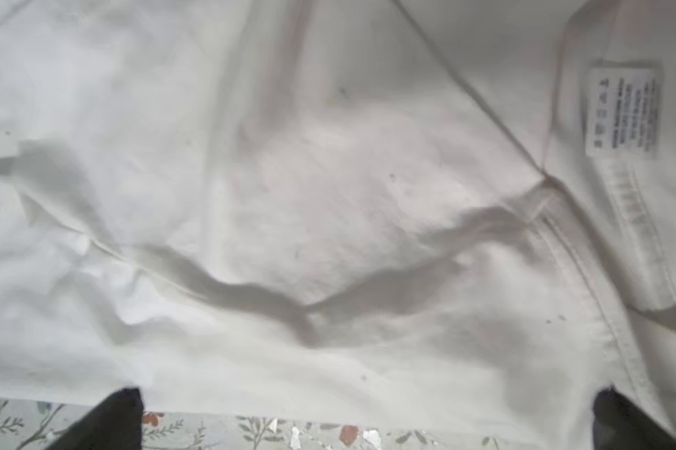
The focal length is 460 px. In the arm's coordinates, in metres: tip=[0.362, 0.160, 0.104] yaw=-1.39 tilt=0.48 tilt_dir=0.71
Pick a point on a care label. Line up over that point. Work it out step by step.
Care label: at (623, 104)
Going straight down, the gripper lands at: (419, 283)
Error right in the picture ≈ 0.071 m
Error up in the picture ≈ 0.064 m
Picture right, in the arm's axes = (cos(yaw), sin(yaw)) = (cos(-1.39), sin(-1.39)) = (0.180, -0.984)
Picture up, in the arm's axes = (-sin(yaw), cos(yaw)) = (0.984, 0.180)
Move = error right * picture right + error up * picture up = 0.071 * (0.180, -0.984) + 0.064 * (0.984, 0.180) = (0.076, -0.058) m
Goal = tip + move = (0.362, 0.160) + (0.076, -0.058) = (0.438, 0.102) m
Length of the move = sqrt(0.076^2 + (-0.058)^2) = 0.096 m
Already lined up (within 0.02 m)? 0.096 >= 0.02, so no
